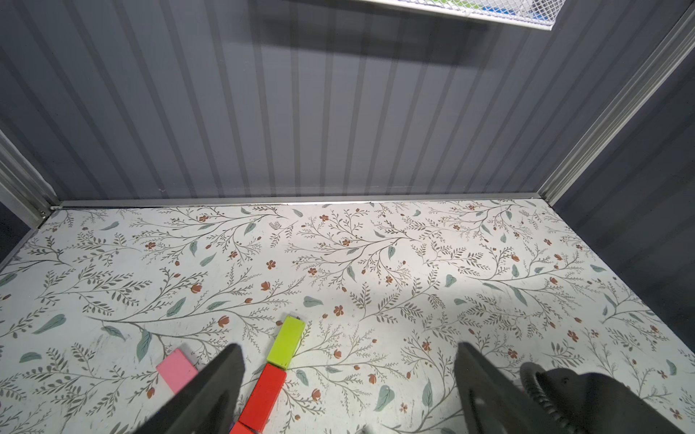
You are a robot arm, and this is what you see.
**Is the pink block at (177, 371) to the gripper's left or to its right?
1) right
2) left**
2)

**Is 50 centimetres more than the distance from the fingertips to the red block at (269, 386)?
1) Yes
2) No**
1)

**8.6 centimetres forward along the gripper axis — would that still leave it short of the pink block at (177, 371)?
1) Yes
2) No**
1)

